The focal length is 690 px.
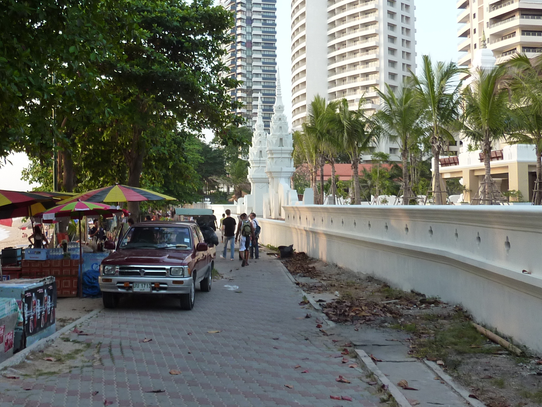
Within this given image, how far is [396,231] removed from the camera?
15.8 meters

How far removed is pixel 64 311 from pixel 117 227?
84.8 feet

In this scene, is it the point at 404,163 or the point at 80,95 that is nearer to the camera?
the point at 80,95

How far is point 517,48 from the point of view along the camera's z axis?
79.2m

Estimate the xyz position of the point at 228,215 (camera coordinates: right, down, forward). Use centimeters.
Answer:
(-178, 50, 2833)

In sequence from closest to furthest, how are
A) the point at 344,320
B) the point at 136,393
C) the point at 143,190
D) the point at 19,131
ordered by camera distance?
the point at 136,393
the point at 344,320
the point at 19,131
the point at 143,190

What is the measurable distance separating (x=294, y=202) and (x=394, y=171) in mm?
45773

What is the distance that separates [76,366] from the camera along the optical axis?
840 cm

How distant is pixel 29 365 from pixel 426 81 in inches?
977

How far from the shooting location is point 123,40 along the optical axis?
19849mm

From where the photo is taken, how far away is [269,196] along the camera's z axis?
3977 centimetres

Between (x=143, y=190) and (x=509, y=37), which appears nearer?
(x=143, y=190)

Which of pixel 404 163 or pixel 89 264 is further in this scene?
pixel 404 163

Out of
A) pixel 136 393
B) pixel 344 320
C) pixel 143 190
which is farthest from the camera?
pixel 143 190

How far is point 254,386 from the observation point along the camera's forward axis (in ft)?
25.6

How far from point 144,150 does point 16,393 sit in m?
23.3

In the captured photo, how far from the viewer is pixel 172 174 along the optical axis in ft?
127

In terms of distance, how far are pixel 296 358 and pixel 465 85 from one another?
959 inches

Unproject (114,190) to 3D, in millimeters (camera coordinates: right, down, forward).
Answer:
(-3944, -312, 17035)

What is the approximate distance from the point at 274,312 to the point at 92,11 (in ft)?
22.8

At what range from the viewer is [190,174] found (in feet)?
136

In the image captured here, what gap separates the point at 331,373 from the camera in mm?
8558

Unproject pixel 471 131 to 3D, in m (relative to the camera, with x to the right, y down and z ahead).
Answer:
(9.42, -3.42, 33.10)
